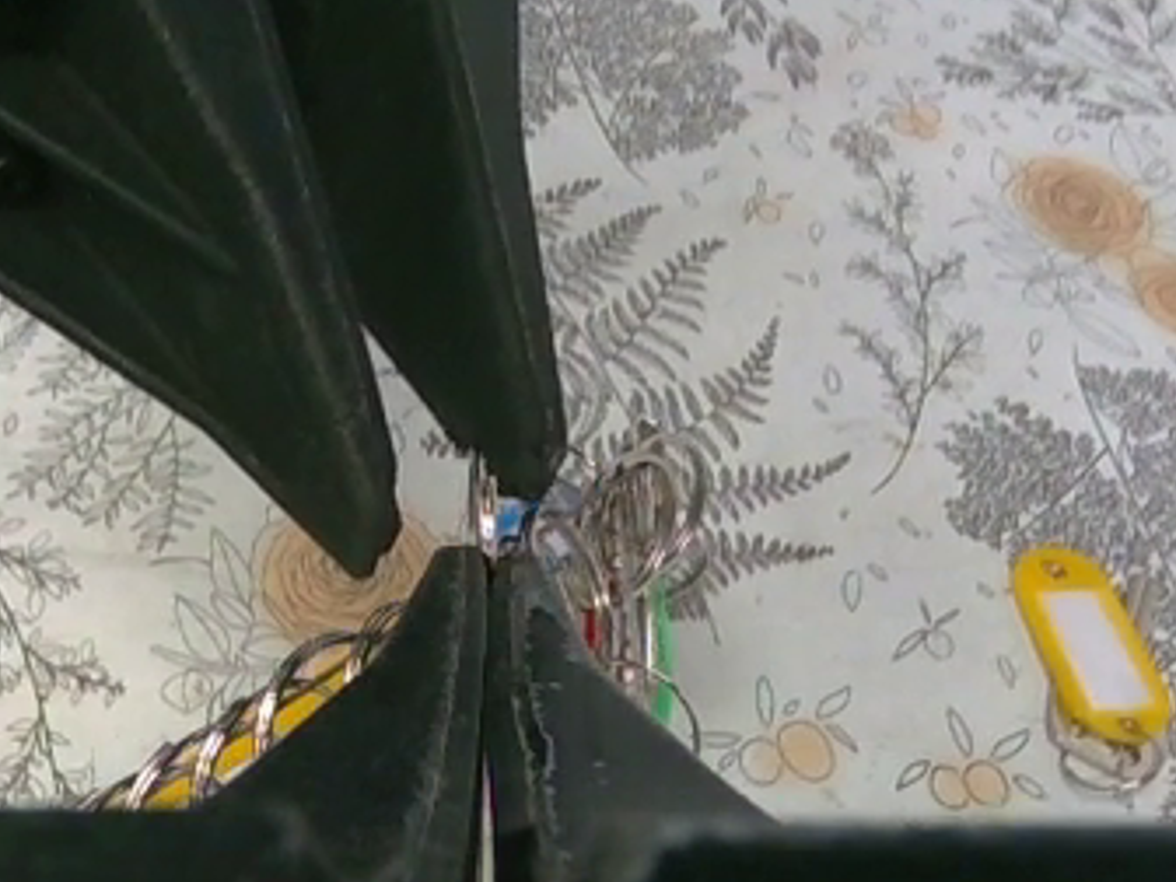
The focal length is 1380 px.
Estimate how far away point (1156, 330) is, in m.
0.355
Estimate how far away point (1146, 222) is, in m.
0.382
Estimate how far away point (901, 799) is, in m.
0.267
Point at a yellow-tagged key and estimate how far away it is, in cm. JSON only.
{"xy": [1107, 684], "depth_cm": 28.2}
